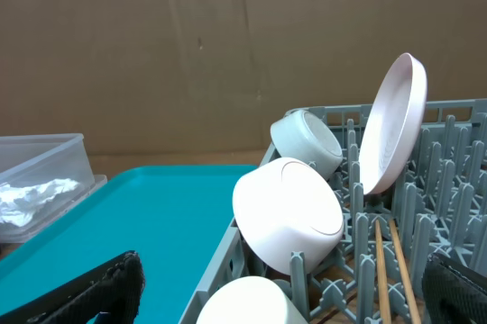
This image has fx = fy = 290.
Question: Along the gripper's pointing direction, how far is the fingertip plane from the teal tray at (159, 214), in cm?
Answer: 31.0 cm

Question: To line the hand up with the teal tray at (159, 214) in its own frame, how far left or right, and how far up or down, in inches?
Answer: Left by 7.7 in, down by 7.8 in

